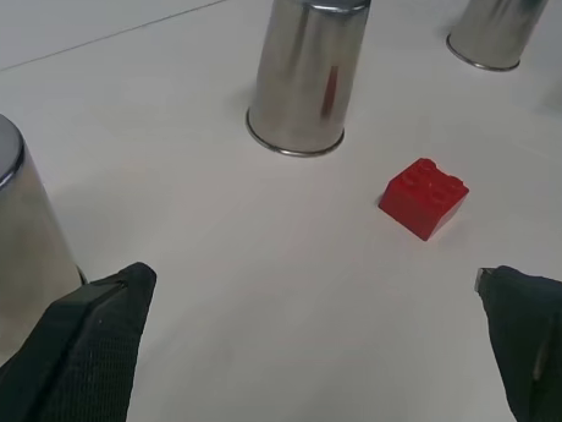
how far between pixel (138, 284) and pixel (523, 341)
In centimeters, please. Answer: 7.2 centimeters.
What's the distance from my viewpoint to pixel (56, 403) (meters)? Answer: 0.059 meters.
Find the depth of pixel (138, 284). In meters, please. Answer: 0.096 meters.
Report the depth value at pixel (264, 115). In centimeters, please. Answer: 28.7 centimeters.
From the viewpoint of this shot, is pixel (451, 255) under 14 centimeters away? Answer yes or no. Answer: No.
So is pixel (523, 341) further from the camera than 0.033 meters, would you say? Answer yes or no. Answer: Yes.
